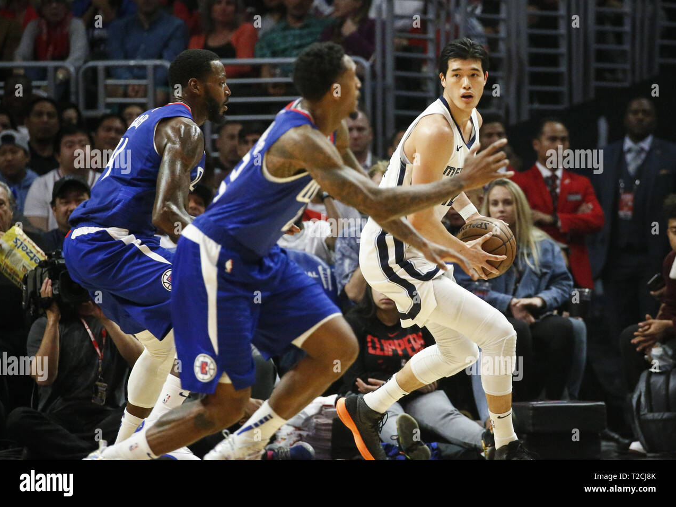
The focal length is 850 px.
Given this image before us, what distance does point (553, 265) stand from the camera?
645cm

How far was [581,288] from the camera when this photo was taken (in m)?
6.97

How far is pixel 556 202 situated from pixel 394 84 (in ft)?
7.05

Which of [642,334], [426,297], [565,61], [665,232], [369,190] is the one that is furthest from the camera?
[565,61]

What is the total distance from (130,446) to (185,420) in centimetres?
30

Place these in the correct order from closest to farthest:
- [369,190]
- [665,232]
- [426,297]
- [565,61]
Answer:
[369,190]
[426,297]
[665,232]
[565,61]

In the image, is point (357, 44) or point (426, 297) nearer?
point (426, 297)

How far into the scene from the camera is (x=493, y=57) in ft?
29.7

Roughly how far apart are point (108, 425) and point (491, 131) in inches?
161

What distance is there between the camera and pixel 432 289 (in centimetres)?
449

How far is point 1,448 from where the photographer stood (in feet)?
18.1

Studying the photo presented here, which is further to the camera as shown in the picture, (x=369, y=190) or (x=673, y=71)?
(x=673, y=71)

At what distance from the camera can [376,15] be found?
26.5ft

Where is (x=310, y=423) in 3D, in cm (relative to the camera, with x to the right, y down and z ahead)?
(-19, 114, 570)

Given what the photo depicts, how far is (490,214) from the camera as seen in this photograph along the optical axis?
6.42 metres

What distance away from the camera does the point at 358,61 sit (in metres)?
7.93

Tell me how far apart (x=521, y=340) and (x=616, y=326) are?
5.91 ft

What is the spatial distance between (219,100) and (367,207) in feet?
4.75

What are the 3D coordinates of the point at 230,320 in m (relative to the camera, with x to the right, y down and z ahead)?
(-0.44, 0.28, 3.52)

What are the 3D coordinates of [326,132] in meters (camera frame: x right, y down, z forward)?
(-0.05, -0.52, 3.66)

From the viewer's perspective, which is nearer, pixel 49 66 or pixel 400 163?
pixel 400 163

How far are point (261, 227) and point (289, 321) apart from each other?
44 cm

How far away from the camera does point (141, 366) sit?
446cm
